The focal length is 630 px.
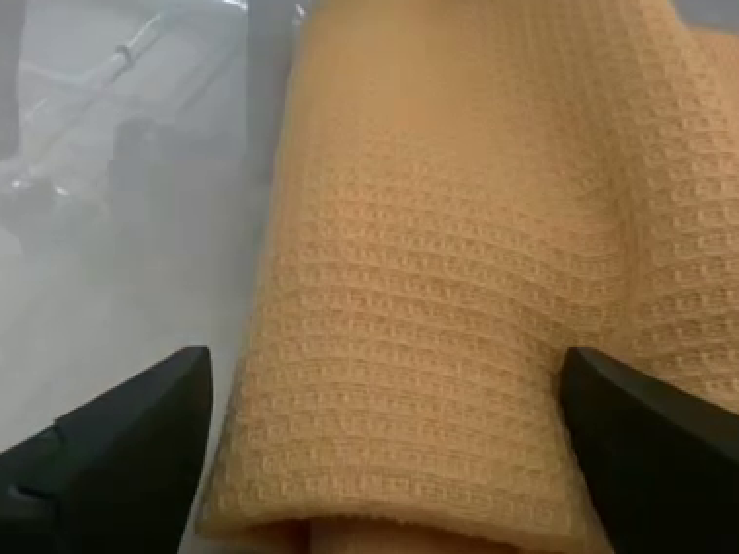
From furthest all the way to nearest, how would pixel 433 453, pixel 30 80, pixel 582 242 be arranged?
pixel 30 80 > pixel 582 242 > pixel 433 453

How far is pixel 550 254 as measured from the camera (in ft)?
0.378

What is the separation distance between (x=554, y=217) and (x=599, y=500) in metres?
0.050

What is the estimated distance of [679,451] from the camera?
7.8 cm

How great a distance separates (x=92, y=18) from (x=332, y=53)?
0.123m

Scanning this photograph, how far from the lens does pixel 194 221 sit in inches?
5.99

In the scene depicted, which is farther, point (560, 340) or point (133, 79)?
point (133, 79)

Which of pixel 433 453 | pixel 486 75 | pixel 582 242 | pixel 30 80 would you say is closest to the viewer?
pixel 433 453

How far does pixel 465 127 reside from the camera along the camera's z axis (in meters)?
0.132

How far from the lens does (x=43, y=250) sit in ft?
0.460

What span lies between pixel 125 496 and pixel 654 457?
0.214 feet

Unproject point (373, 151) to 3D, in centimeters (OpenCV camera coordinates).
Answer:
(0.1, -2.4, 12.2)

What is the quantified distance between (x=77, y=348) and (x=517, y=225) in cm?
8.9

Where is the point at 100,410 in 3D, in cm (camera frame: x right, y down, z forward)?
(-3.3, 1.6, 7.6)

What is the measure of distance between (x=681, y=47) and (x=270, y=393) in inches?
4.15

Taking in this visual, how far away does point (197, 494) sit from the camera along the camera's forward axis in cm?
10.5

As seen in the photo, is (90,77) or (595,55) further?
(90,77)

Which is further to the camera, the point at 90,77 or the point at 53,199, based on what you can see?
the point at 90,77

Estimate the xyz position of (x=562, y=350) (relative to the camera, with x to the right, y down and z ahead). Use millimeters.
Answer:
(33, 12, 110)

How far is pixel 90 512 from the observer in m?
0.061

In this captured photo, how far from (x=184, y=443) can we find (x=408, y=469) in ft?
0.105

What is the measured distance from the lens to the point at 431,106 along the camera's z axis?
135mm

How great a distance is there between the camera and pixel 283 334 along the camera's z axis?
0.334 ft
